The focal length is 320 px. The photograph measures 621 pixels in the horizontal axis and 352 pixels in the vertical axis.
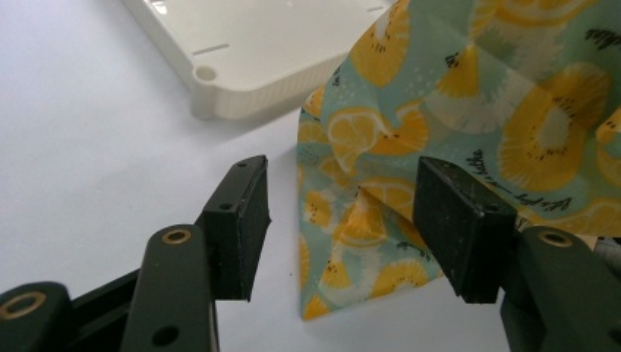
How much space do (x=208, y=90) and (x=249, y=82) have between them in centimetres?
6.3

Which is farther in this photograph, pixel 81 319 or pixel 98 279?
pixel 98 279

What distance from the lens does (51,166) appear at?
7.14 inches

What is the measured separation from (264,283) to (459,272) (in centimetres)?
13.7

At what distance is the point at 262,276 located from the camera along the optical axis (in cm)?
19.5

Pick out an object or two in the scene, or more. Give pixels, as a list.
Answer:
- bag (475,94)

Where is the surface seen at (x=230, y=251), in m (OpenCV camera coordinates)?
(-0.019, 0.018, 0.077)

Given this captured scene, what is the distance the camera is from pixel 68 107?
0.658 ft

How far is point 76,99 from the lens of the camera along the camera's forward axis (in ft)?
0.673

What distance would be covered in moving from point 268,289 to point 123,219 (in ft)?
0.308

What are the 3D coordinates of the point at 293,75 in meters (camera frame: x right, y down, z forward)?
(-0.012, -0.073, 0.231)

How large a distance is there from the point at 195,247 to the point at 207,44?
0.787 ft

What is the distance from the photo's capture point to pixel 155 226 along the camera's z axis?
7.35 inches

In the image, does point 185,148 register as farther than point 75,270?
Yes

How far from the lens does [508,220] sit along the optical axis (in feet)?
0.236

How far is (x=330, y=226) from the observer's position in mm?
205

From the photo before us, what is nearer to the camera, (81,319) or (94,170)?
(81,319)

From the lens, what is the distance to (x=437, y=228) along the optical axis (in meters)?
0.093
